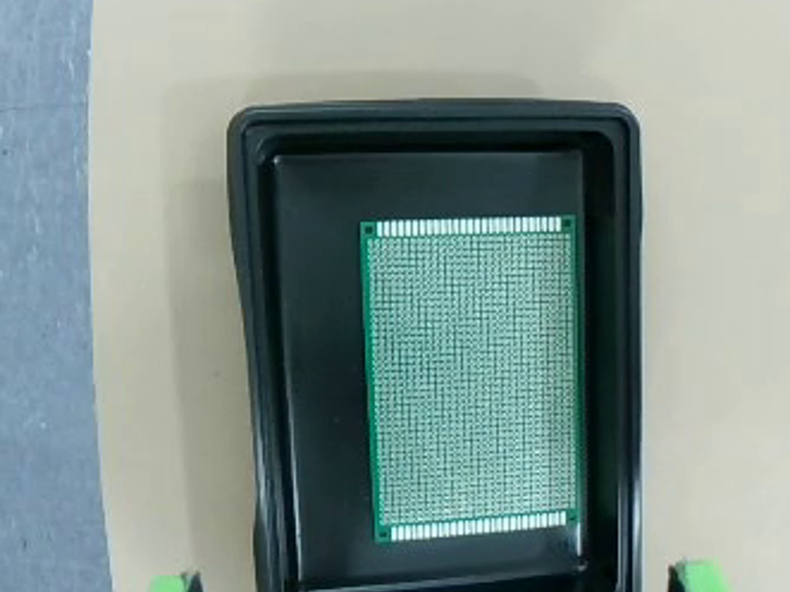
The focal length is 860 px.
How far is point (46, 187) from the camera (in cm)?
111.3
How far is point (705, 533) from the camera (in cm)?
34.3
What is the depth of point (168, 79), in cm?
29.1
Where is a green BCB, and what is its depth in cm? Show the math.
Location: (473, 383)
Endpoints: (467, 220), (480, 535)
Apparent size = √((480 − 467)² + (535 − 220)²) = 315 px
Actual size ≈ 11.9 cm
Depth = focal length × actual size ÷ apparent size = 860 × 11.9 ÷ 315 = 32.5 cm
